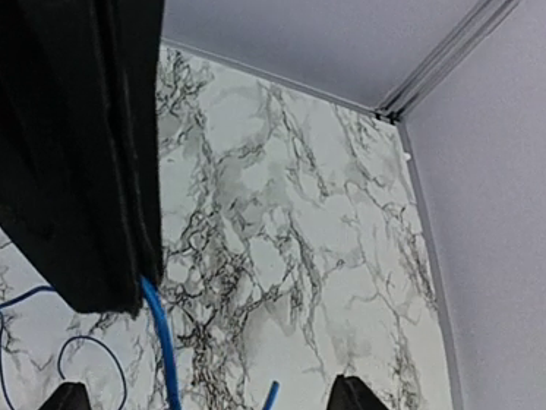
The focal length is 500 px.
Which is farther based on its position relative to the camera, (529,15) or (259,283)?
(529,15)

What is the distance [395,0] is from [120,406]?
23.01 inches

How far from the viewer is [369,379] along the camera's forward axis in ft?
1.641

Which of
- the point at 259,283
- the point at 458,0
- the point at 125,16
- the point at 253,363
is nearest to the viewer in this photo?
the point at 125,16

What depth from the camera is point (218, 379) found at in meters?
0.420

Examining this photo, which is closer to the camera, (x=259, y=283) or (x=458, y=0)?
(x=259, y=283)

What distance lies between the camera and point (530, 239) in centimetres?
53.7

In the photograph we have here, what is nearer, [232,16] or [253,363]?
[253,363]

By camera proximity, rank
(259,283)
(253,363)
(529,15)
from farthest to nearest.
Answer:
1. (529,15)
2. (259,283)
3. (253,363)

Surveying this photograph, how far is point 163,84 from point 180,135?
7.3 centimetres

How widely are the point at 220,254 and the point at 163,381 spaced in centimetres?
13.9

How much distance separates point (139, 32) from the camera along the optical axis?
0.225 ft

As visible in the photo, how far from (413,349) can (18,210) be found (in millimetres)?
544

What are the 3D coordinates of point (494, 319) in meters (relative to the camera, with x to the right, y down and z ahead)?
(0.264, 0.140, 0.557)

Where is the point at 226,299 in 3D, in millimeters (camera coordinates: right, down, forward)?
(-42, 88, 464)

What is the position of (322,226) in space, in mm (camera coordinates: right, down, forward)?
(56, 24, 573)

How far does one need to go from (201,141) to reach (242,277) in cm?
15.8

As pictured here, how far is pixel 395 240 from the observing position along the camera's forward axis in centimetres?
62.3

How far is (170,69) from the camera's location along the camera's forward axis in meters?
0.575

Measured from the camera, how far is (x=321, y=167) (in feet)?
2.037

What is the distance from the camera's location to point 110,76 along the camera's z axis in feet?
0.221

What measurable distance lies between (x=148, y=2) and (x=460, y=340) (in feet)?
2.022

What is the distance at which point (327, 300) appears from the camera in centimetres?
52.4
